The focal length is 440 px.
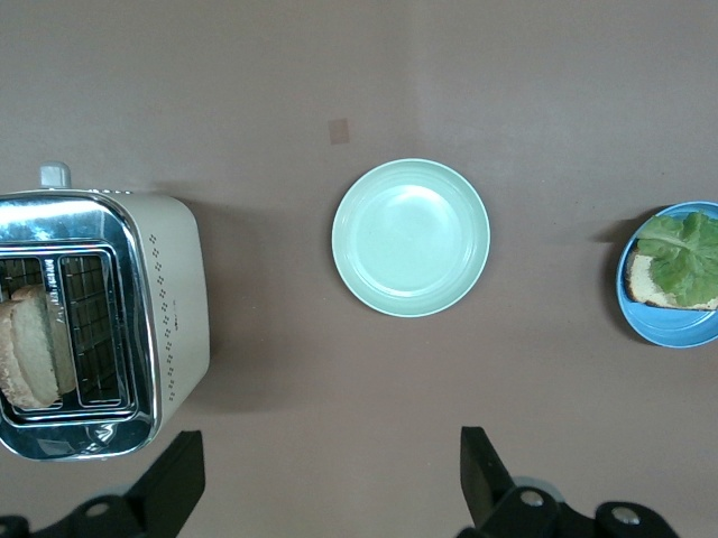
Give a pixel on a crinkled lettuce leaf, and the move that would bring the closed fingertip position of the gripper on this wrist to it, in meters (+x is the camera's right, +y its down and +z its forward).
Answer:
(688, 258), offset (0.441, -0.083, 0.405)

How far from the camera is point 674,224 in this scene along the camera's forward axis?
0.568m

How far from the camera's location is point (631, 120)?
0.562 meters

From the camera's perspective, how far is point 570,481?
64.0cm

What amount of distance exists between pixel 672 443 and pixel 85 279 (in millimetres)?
793

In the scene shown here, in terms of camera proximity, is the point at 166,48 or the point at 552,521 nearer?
the point at 552,521

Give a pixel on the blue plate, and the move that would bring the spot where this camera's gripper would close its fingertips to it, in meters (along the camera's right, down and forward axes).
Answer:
[673, 325], offset (0.444, 0.010, 0.436)

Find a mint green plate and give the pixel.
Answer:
(412, 237)

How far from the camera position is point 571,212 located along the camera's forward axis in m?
0.577

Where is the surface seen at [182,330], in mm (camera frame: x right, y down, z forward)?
(-190, 59, 458)

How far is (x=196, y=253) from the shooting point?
0.520 m

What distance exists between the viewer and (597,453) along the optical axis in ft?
2.086

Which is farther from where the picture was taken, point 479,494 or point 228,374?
point 228,374

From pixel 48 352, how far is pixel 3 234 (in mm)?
107

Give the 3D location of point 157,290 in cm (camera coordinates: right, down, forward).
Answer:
(-19.3, 1.6, 40.7)

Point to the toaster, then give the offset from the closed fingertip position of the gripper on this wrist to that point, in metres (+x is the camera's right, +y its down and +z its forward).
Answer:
(168, 291), offset (-0.181, -0.044, 0.263)

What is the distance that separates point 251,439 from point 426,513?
27.9 centimetres

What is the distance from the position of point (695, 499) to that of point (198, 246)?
81.0 centimetres

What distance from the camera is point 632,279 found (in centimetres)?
58.5

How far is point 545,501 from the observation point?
0.102m

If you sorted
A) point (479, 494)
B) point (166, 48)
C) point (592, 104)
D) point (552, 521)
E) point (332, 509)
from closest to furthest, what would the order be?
point (552, 521)
point (479, 494)
point (166, 48)
point (592, 104)
point (332, 509)
